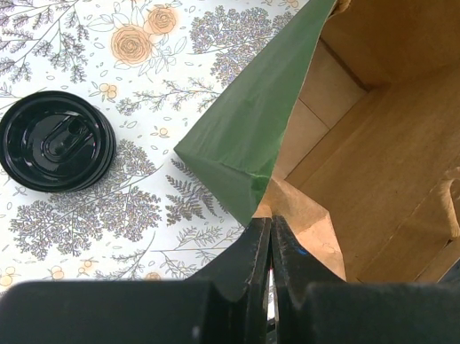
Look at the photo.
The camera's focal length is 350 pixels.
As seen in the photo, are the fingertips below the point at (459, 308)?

No.

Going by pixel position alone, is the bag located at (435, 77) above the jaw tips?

Yes.

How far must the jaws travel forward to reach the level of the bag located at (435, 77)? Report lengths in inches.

6.6 in.

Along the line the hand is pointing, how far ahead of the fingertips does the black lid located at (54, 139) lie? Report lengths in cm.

Around 14.7 cm to go.

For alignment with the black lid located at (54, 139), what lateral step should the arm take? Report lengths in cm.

Roughly 20.0 cm left for the black lid located at (54, 139).

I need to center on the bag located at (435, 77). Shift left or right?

That's right.

